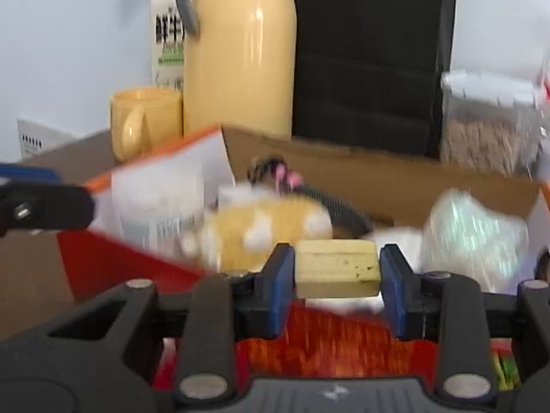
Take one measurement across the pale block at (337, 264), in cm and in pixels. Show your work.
Physical span ≈ 1.8 cm
Opposite edges: (337, 239), (338, 298)
Span in pixels = √((338 - 337)² + (298 - 239)²) = 59 px
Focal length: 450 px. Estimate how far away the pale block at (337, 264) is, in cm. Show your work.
Distance = focal length × physical span / span in pixels = 450 × 1.8 / 59 = 13.7 cm
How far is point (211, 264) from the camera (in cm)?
27.3
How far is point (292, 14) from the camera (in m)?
0.513
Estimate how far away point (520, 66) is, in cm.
60.1
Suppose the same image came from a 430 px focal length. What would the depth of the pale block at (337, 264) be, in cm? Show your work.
Distance = focal length × physical span / span in pixels = 430 × 1.8 / 59 = 13.1 cm
